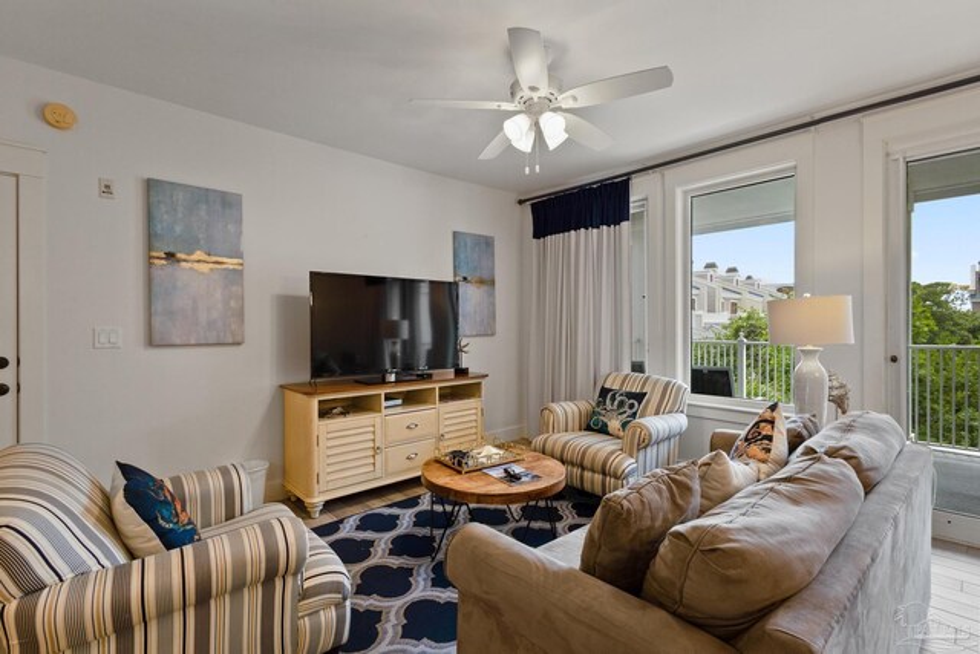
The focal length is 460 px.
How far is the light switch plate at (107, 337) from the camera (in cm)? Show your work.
Opposite edges: (92, 337), (121, 337)
Real size ~ 16.5 cm
Size in the image = 121 - 92 = 29 px
Depth = focal length * real size / size in the image = 460 * 16.5 / 29 = 261.7 cm
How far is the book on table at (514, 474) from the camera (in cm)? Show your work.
Opposite edges: (482, 471), (540, 477)
Real size ~ 29.1 cm
Size in the image = sqrt((540 - 482)**2 + (477 - 471)**2) = 58 px
Depth = focal length * real size / size in the image = 460 * 29.1 / 58 = 230.8 cm
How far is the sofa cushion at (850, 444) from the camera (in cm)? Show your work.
Opposite edges: (808, 439), (887, 474)
Real size ~ 29.4 cm
Size in the image = sqrt((887 - 808)**2 + (474 - 439)**2) = 86 px
Depth = focal length * real size / size in the image = 460 * 29.4 / 86 = 157.3 cm
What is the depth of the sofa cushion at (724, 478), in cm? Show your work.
Opposite edges: (710, 452), (710, 510)
Real size ~ 15.9 cm
Size in the image = 510 - 452 = 58 px
Depth = focal length * real size / size in the image = 460 * 15.9 / 58 = 126.1 cm
